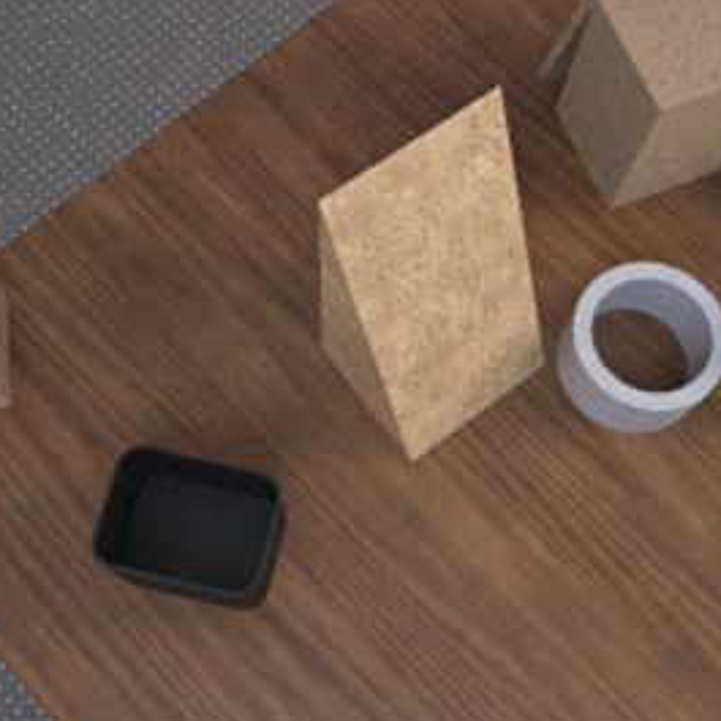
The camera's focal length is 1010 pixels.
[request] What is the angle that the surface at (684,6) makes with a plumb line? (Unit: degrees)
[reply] 90 deg.
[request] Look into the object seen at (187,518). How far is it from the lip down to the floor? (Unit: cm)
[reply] 6.3 cm.
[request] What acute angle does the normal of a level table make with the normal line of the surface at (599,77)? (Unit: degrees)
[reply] 90 deg.
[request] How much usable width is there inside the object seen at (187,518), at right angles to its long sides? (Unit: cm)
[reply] 6.6 cm.
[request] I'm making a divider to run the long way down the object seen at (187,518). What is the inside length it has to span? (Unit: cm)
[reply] 8.9 cm.
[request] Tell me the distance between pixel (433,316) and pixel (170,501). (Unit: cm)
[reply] 19.8 cm.
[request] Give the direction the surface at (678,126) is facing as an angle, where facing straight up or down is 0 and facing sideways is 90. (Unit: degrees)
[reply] 90 deg.
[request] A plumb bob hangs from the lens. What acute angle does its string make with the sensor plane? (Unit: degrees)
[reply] 70 deg.
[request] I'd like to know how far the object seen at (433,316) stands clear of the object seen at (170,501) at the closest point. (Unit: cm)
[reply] 8.1 cm.
